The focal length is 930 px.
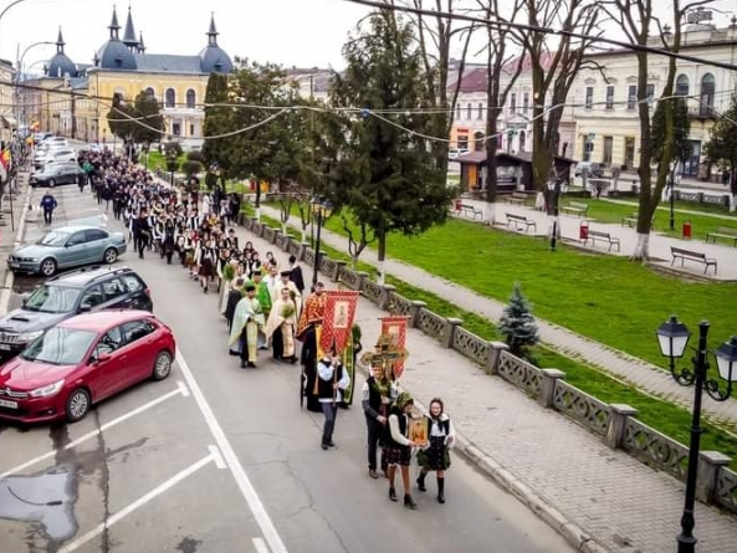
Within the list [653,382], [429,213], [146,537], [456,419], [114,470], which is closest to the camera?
[146,537]

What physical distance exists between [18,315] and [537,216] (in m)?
32.0

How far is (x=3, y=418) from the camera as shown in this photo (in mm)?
13917

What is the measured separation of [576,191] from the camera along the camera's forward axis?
57.7m

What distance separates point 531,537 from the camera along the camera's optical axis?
35.1ft

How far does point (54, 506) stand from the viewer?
11069 millimetres

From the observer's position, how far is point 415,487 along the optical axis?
11972 millimetres

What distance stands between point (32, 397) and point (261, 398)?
3.74 metres

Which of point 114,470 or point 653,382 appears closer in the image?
point 114,470

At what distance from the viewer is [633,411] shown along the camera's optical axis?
13364 millimetres

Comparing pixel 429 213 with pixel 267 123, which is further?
pixel 267 123

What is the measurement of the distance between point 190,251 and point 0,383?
13.2 metres

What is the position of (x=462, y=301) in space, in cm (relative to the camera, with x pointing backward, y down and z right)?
(-2473, 66, 250)

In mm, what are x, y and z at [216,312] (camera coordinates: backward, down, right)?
(-22431, 869, -3658)

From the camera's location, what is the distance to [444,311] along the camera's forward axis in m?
23.0

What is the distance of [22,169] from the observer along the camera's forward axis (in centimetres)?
7141

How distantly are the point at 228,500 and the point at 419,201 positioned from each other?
13670mm

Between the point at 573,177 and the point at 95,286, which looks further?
the point at 573,177

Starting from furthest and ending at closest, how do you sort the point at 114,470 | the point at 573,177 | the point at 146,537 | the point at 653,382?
the point at 573,177 > the point at 653,382 > the point at 114,470 > the point at 146,537

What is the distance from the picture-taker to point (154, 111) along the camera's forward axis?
242ft

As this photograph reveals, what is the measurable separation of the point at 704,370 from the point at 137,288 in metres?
13.1

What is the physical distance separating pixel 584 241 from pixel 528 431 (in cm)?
2338

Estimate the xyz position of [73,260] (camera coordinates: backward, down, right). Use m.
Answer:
(-27.60, -0.48, -8.76)
